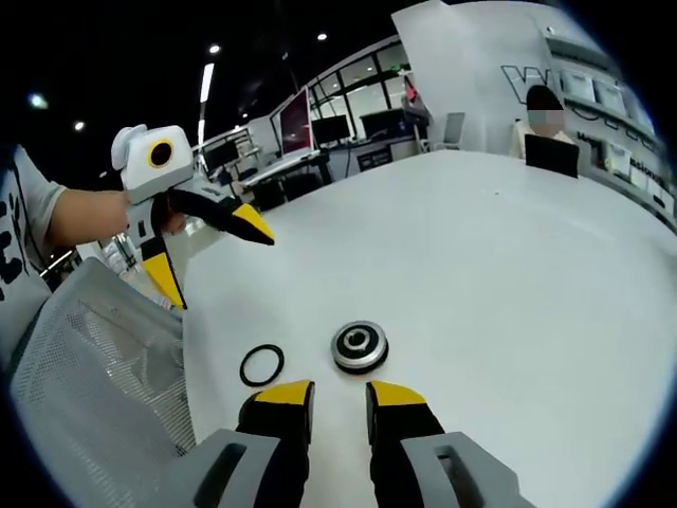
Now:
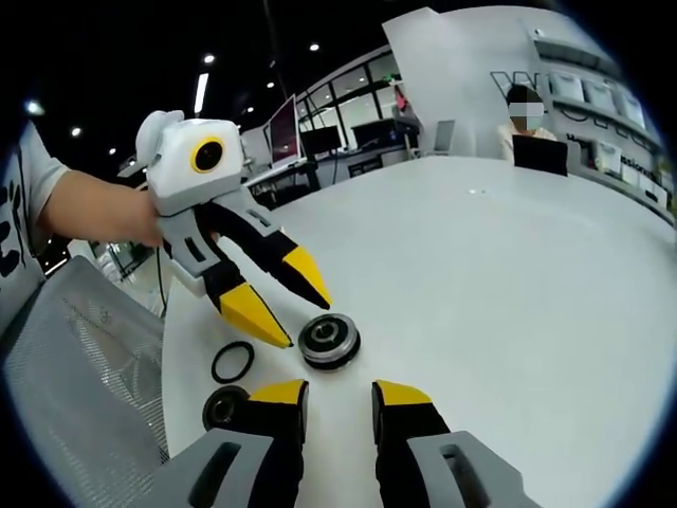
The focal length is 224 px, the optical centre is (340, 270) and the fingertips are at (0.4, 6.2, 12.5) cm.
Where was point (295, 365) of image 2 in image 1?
[329, 370]
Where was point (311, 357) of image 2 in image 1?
[343, 363]
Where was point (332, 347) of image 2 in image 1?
[364, 354]
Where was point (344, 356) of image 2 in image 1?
[374, 363]
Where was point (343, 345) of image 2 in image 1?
[374, 353]
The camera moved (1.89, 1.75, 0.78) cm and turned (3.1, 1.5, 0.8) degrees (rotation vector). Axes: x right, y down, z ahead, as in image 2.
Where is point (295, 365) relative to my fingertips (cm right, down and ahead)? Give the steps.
Same point in image 1: (329, 370)
Lens distortion: too large to triangulate
Depth ≈ 15.3 cm
Right of the camera ≈ -3.3 cm
Down from the camera ≈ 7.0 cm
From the fingertips = (right, down, depth) − fingertips = (-3.3, 7.0, 15.3) − (0.4, 6.2, 12.5) = (-3.7, 0.8, 2.8) cm
If I closed now, would that point be between the fingertips? no
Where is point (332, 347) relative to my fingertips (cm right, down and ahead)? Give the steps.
Same point in image 1: (364, 354)
Lens distortion: small
With the camera's turn undone = (364, 354) rotated by (-3.1, -1.5, -0.8) degrees = (360, 368)
Disparity in x = 360 − 332 = 28 px
Pixels from centre = 360 − 340 = 20 px
Depth = (focal length × move right − pixels from centre × move ahead) ÷ disparity = (224 × 1.89 − 20 × 0.78) ÷ 28 = (423.36 − 15.6) ÷ 28 = 407.76 ÷ 28 = 14.6 cm
Right of the camera ≈ -0.5 cm
Down from the camera ≈ 5.2 cm
From the fingertips = (right, down, depth) − fingertips = (-0.5, 5.2, 14.6) − (0.4, 6.2, 12.5) = (-0.9, -1.0, 2.1) cm
If I closed now, would that point be between the fingertips? no
